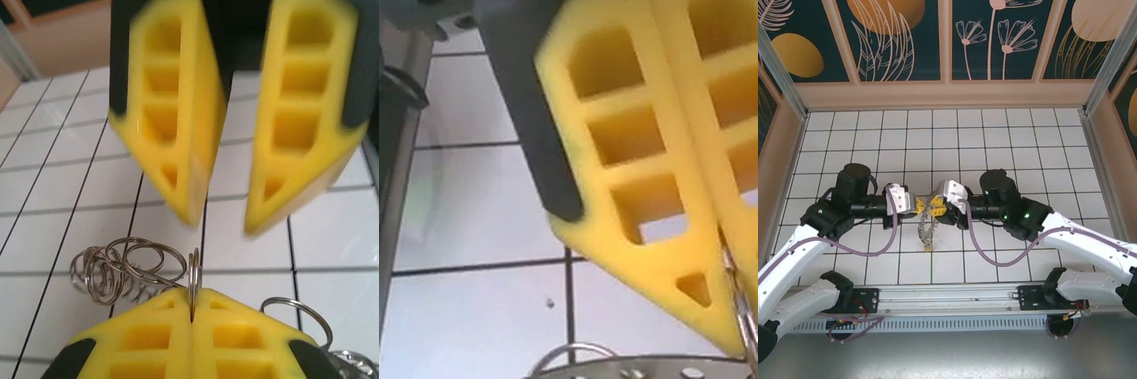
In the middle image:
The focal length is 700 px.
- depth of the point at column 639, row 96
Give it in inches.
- Close to 4.2 in.
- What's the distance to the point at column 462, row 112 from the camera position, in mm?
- 508 mm.
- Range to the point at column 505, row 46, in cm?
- That's 10.9 cm.
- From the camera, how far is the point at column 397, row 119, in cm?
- Depth: 49.6 cm.
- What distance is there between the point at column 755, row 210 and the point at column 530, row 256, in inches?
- approx 12.6 in
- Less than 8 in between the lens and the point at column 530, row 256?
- No.
